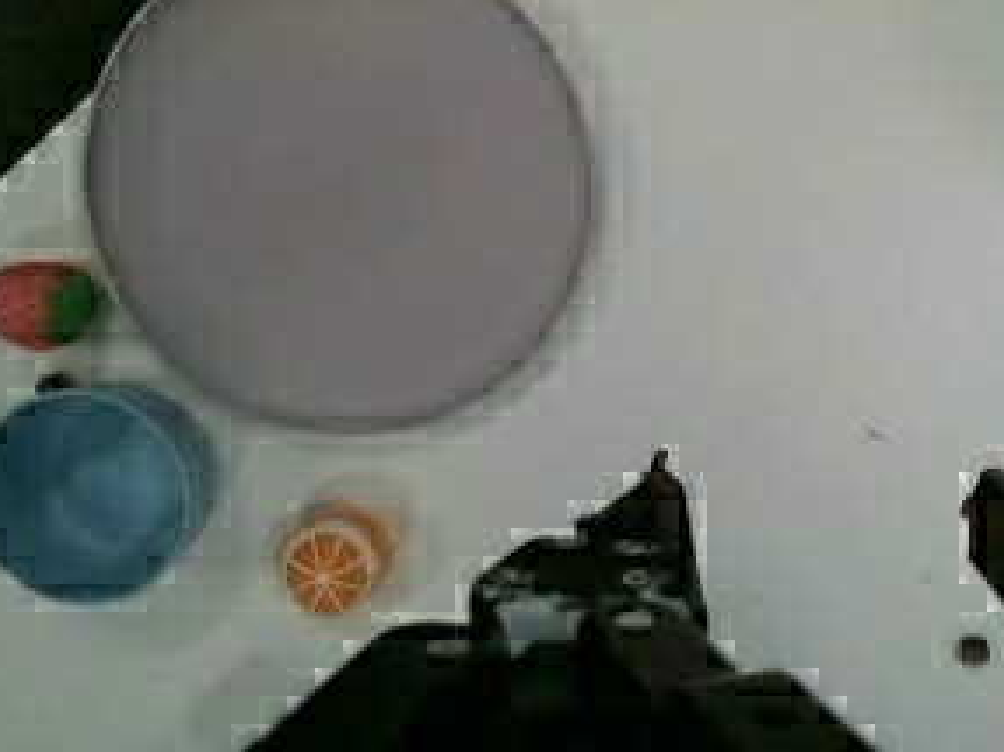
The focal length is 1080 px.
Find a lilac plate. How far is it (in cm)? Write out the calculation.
Position in the image: (341, 176)
Endpoints: (85, 178), (592, 178)
Span in the image = 592 - 85 = 507 px
Real span: about 24.1 cm
Depth = focal length * real span / span in the image = 1080 * 24.1 / 507 = 51.3 cm
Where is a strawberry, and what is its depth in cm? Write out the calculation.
Position in the image: (33, 302)
Endpoints: (36, 264), (36, 351)
Span in the image = 351 - 264 = 87 px
Real span: about 4.1 cm
Depth = focal length * real span / span in the image = 1080 * 4.1 / 87 = 50.9 cm
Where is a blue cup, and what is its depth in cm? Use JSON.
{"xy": [85, 491], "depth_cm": 52.2}
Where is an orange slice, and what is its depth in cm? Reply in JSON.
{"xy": [334, 557], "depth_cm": 50.3}
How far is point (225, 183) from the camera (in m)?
0.53
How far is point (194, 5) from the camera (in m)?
0.52
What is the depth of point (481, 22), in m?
0.53
